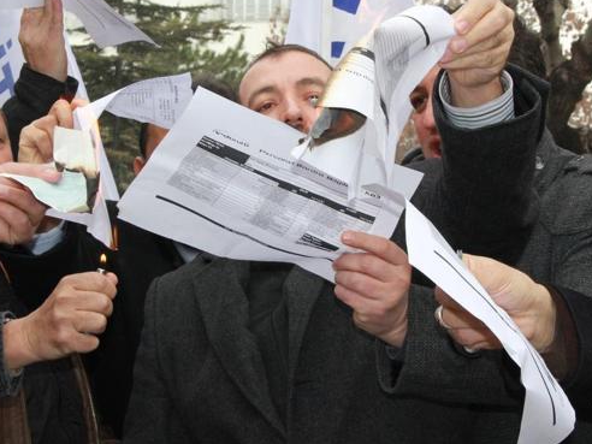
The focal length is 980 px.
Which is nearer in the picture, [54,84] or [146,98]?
[146,98]

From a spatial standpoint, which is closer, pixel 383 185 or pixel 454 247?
pixel 383 185

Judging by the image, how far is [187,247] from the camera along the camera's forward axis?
3.55 metres

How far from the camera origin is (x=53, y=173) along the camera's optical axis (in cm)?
208

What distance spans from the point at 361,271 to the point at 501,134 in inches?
17.2

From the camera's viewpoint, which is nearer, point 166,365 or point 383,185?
point 383,185

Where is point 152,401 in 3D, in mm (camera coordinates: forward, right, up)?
(2770, -406, -506)

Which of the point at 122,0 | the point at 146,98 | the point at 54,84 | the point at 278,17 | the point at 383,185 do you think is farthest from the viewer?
the point at 278,17

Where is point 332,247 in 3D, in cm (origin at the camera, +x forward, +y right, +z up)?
(209, 8, -5)

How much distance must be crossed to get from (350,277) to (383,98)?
49cm

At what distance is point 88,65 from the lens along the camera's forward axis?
1617 cm

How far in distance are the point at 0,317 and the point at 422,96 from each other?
71.0 inches

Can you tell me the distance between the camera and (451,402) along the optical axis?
247cm

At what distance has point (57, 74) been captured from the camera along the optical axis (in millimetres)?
3328

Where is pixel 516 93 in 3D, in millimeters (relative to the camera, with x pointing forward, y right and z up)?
(2243, 502, 293)

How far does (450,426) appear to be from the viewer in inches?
101

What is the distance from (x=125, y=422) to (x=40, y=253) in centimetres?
54

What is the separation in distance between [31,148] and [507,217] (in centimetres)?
119

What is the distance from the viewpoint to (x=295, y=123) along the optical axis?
307cm

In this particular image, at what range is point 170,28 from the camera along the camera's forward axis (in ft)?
57.1

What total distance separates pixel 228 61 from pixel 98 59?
3.96m

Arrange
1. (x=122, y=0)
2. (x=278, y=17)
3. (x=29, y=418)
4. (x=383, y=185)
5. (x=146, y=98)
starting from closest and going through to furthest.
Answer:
(x=383, y=185)
(x=146, y=98)
(x=29, y=418)
(x=122, y=0)
(x=278, y=17)

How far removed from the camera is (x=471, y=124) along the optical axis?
2212 mm
